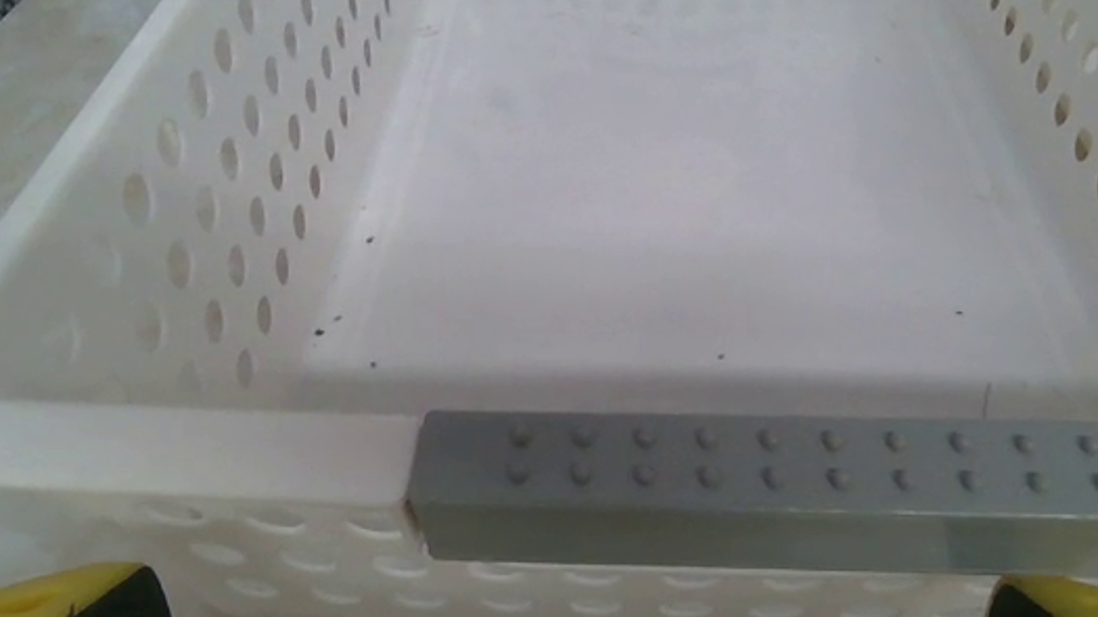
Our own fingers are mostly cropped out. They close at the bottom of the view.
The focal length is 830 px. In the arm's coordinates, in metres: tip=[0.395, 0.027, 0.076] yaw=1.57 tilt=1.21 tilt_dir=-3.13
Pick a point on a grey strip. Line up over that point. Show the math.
Grey strip: pixel (818, 492)
Going straight down, the gripper lands at: (572, 610)
Gap right in the image: about 0.025 m
Gap up in the image: about 0.005 m
Image right, in the arm's axes = (cos(yaw), sin(yaw)) = (cos(1.57), sin(1.57)) = (0.001, 1.000)
Image up, in the arm's axes = (-sin(yaw), cos(yaw)) = (-1.000, 0.001)
Move = gap right * image right + gap up * image up = 0.025 * (0.001, 1.000) + 0.005 * (-1.000, 0.001) = (-0.005, 0.025) m
Goal = tip + move = (0.395, 0.027) + (-0.005, 0.025) = (0.390, 0.052) m
Distance to move = sqrt((-0.005)^2 + 0.025^2) = 0.025 m
Already lined up (within 0.02 m)? 0.025 >= 0.02, so no
